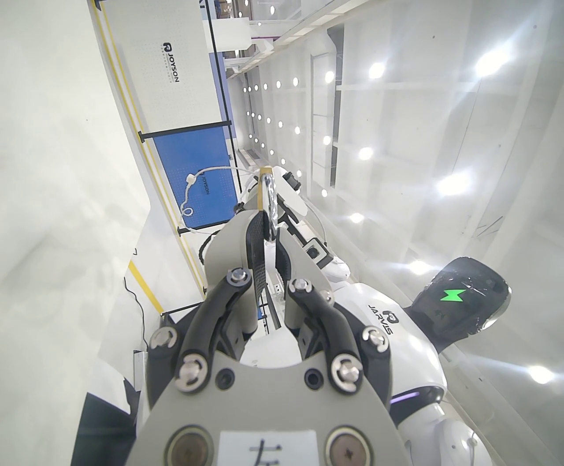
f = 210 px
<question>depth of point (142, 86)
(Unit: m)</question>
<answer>2.42</answer>
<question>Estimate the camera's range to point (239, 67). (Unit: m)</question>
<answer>11.66</answer>
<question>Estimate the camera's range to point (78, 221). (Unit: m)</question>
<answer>0.29</answer>
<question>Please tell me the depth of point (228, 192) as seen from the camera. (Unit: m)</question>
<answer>3.50</answer>
